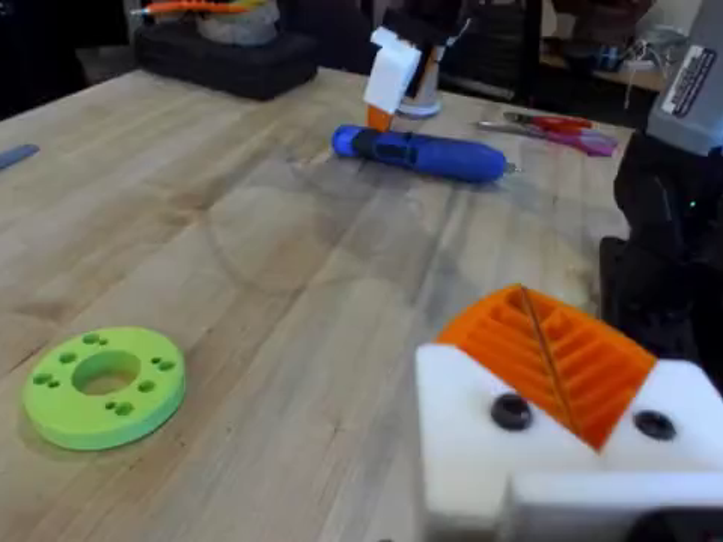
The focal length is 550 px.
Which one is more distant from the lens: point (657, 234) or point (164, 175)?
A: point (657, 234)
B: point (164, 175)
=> B
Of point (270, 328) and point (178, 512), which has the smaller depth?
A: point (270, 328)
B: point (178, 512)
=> B
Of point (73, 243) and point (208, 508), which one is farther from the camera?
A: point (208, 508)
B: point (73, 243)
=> B
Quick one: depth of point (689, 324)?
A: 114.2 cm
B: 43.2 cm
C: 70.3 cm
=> B
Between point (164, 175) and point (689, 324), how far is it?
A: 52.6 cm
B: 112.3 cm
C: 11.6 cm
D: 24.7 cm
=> A
